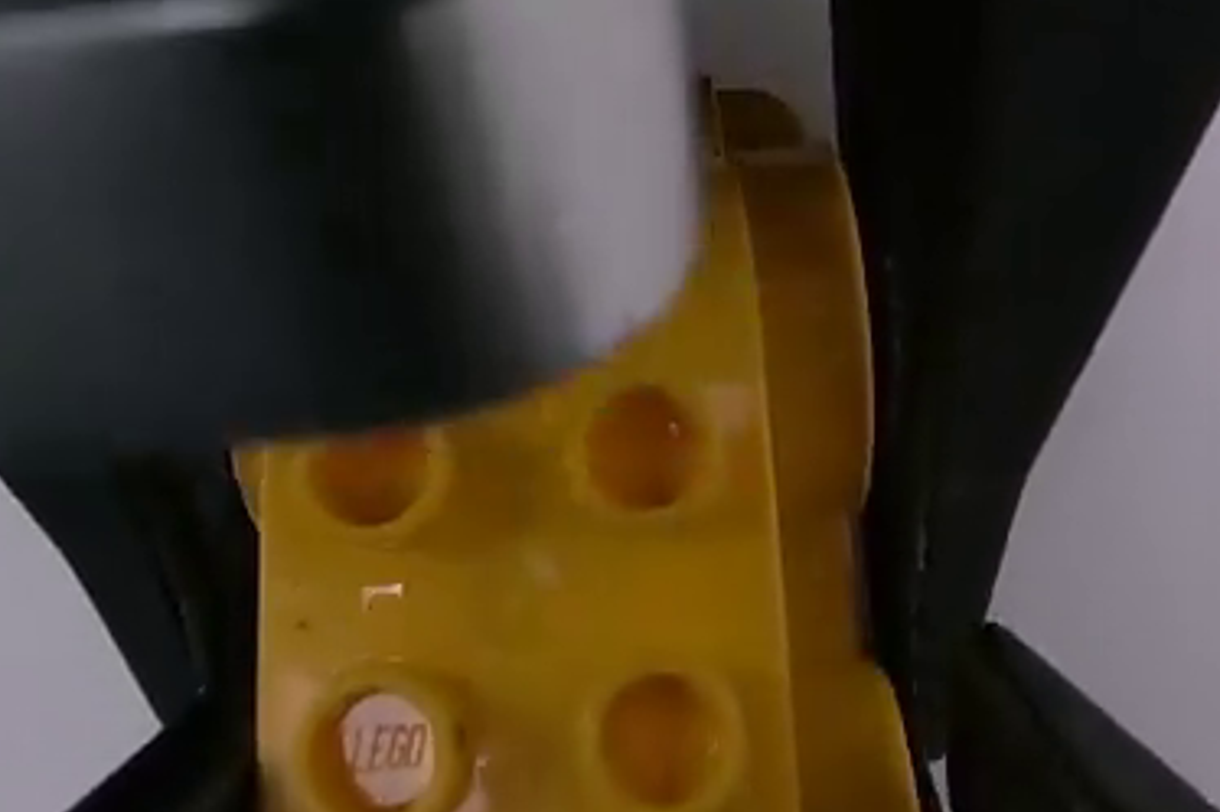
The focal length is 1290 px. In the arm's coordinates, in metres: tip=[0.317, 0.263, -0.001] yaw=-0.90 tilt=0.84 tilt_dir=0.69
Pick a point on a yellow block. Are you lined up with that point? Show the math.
Yellow block: at (520, 578)
Going straight down, the gripper lands at: (646, 702)
Gap right in the image: about -0.008 m
Gap up in the image: about 0.008 m
Image right, in the arm's axes = (cos(yaw), sin(yaw)) = (cos(-0.90), sin(-0.90)) = (0.622, -0.783)
Image up, in the arm's axes = (-sin(yaw), cos(yaw)) = (0.783, 0.622)
Move = gap right * image right + gap up * image up = -0.008 * (0.622, -0.783) + 0.008 * (0.783, 0.622) = (0.001, 0.011) m
Goal = tip + move = (0.317, 0.263) + (0.001, 0.011) = (0.318, 0.274) m
Distance to move = sqrt(0.001^2 + 0.011^2) = 0.011 m
Lined up (within 0.02 m)? 0.011 < 0.02, so yes
